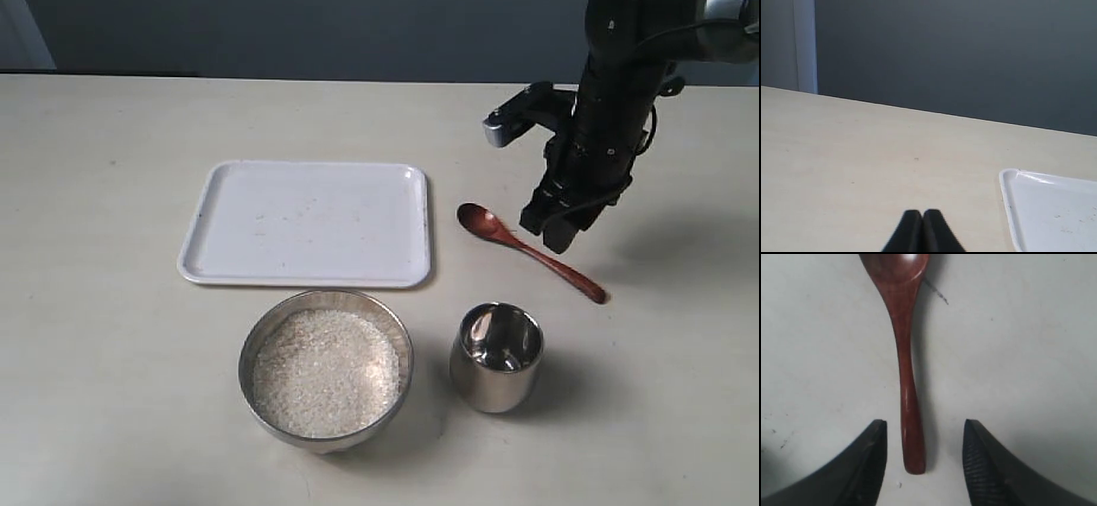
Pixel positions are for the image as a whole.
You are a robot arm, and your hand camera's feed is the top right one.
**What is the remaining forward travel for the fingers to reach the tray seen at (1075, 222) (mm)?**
278 mm

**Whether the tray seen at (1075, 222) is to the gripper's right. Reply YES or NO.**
YES

